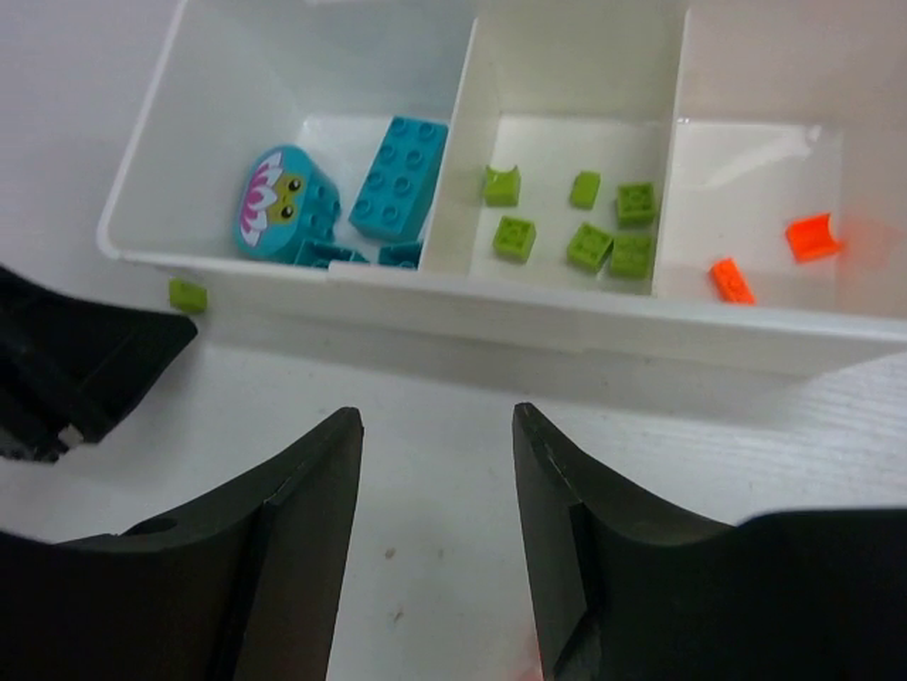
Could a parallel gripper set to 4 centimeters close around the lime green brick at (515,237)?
yep
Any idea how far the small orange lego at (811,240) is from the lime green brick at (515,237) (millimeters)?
130 millimeters
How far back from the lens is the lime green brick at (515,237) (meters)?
0.271 meters
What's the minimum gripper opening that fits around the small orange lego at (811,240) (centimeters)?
1.7 centimeters
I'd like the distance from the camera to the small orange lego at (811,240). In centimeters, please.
24.1 centimeters
